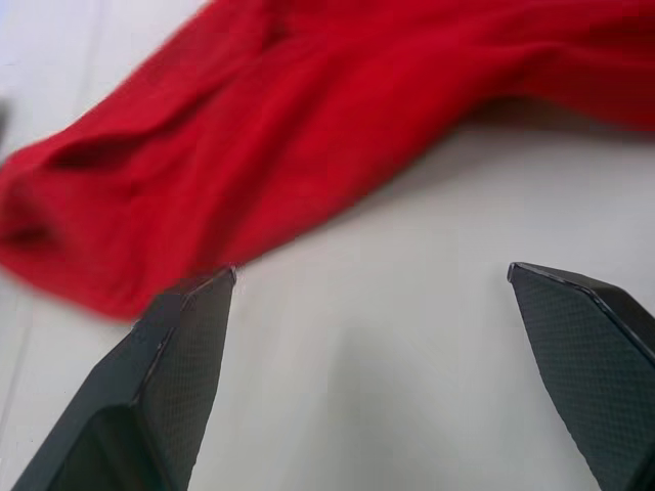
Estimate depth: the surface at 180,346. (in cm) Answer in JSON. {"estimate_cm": 6.7}
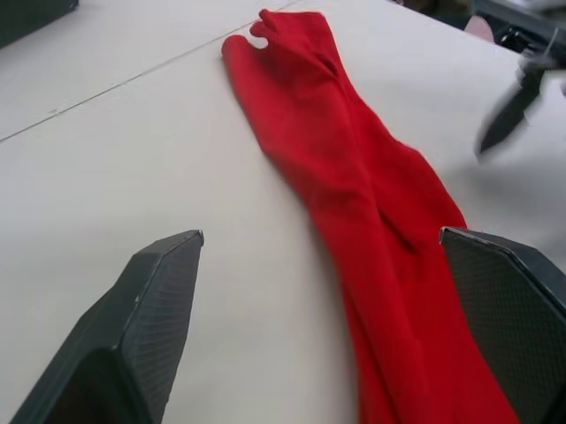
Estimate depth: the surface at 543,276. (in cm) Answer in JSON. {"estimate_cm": 6.5}
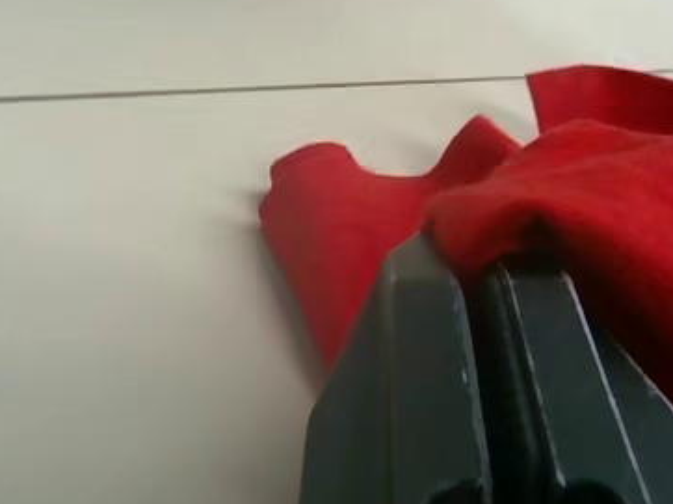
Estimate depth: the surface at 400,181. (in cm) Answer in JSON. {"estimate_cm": 19.8}
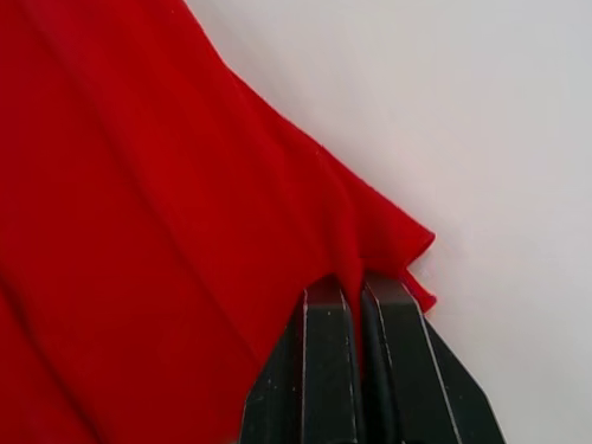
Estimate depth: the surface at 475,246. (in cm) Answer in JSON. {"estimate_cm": 10.2}
